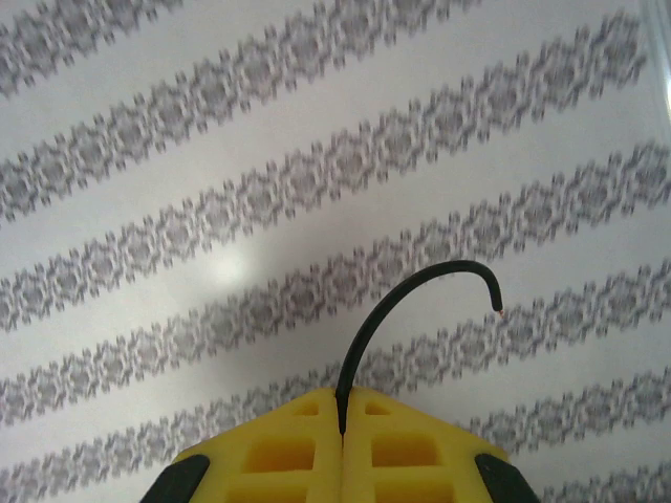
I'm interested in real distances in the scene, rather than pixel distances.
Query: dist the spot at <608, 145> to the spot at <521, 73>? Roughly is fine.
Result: 122 mm.
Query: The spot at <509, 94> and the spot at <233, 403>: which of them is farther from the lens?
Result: The spot at <233, 403>.
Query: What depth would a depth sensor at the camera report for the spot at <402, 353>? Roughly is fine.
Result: 531 mm.
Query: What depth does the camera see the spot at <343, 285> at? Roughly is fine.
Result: 519 mm.
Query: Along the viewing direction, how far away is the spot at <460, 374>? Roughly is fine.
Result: 528 mm.
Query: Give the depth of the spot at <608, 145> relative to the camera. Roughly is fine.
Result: 441 mm.
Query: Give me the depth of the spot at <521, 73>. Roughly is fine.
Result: 437 mm.
